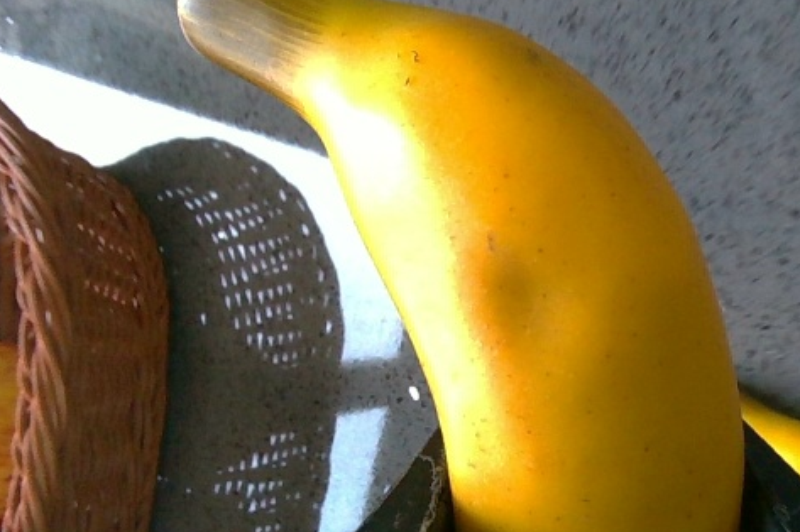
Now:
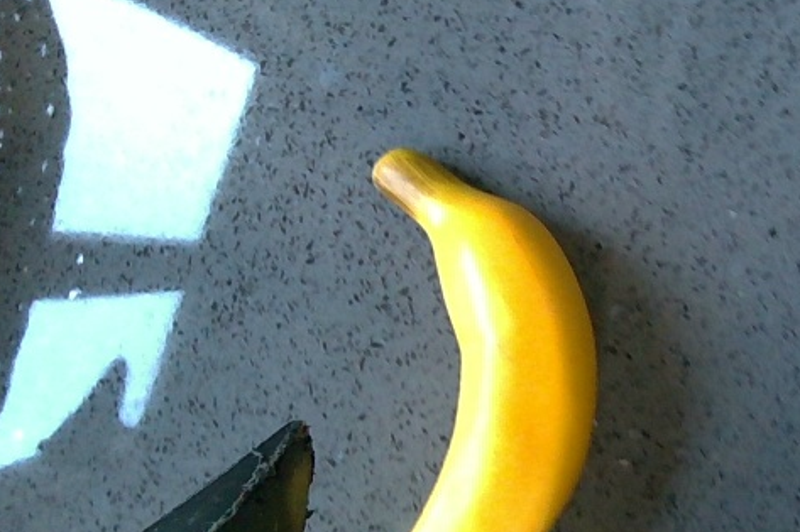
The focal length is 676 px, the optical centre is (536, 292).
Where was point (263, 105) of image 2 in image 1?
hidden
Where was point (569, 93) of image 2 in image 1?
out of view
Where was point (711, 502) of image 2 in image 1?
out of view
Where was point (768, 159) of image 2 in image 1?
out of view
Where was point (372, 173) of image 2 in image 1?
hidden
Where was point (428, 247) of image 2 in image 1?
hidden
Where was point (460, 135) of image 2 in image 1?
[750, 353]
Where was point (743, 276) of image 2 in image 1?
out of view
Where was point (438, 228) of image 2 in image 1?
hidden
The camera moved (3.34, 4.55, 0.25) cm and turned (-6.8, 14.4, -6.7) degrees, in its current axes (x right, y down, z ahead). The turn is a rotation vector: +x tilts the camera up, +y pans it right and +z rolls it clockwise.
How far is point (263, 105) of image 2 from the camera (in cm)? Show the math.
In image 1: hidden, so can't triangulate
Estimated depth ≈ 21.5 cm
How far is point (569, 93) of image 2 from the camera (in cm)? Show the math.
In image 1: out of view, so can't triangulate
Estimated depth ≈ 19.9 cm
